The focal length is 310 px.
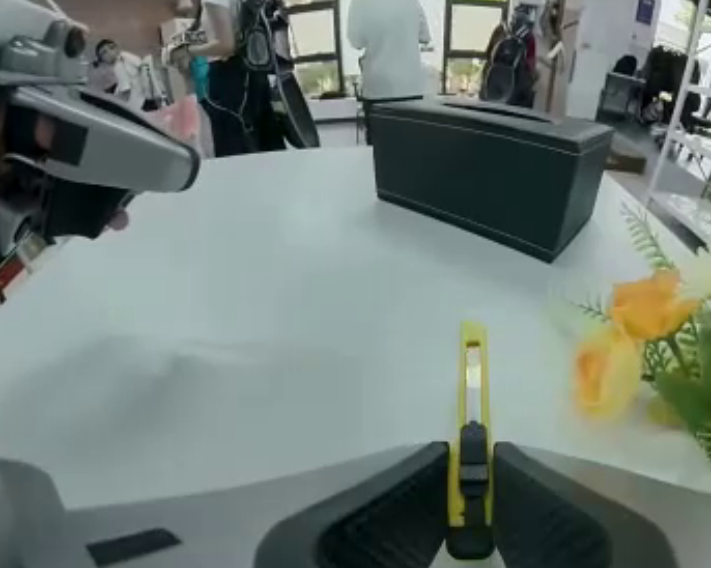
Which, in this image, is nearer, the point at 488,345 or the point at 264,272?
the point at 488,345

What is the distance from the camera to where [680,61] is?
2506 mm

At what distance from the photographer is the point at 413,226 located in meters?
0.28

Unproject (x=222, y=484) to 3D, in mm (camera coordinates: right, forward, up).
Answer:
(-66, 135, -88)

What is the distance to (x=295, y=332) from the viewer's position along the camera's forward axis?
0.664 ft

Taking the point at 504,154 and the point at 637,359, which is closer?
the point at 637,359

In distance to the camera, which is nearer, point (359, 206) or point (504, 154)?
point (504, 154)

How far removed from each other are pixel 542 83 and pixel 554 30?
3061 mm

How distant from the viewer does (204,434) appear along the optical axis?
0.518 feet

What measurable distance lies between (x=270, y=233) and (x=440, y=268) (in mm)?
177

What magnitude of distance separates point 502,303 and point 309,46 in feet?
19.71

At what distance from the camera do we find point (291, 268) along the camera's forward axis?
262 millimetres

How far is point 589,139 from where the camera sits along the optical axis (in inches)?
6.24

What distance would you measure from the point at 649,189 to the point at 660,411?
2.64 metres

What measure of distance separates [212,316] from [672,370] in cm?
27.9

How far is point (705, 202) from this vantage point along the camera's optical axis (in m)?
1.38

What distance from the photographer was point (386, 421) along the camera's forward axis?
0.462 ft

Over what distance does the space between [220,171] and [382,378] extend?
1.694 feet

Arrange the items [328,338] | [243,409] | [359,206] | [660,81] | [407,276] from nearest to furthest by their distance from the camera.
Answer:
[243,409] < [328,338] < [407,276] < [359,206] < [660,81]

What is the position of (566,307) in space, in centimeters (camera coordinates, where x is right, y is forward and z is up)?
(13.1, 16.5, -1.5)

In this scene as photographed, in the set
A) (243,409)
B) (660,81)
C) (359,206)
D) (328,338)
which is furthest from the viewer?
(660,81)

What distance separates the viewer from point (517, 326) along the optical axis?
0.17m

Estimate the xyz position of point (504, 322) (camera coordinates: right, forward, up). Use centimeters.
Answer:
(8.7, 16.9, -2.3)
